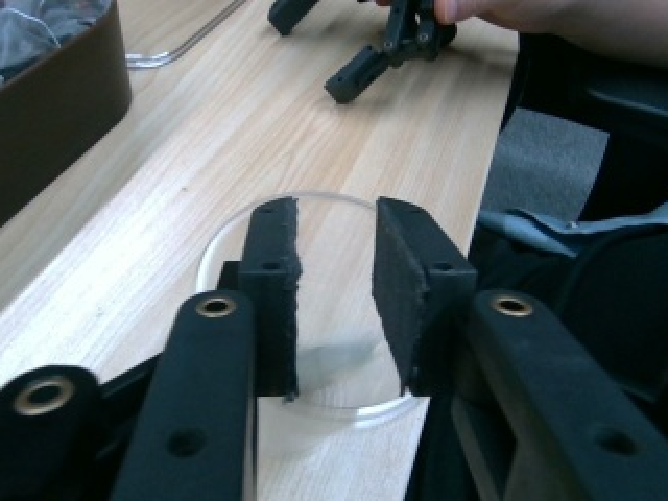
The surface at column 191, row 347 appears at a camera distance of 6.7 cm.
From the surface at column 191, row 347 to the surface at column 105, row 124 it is 23.4 cm.
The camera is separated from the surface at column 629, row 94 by 34.2 cm.
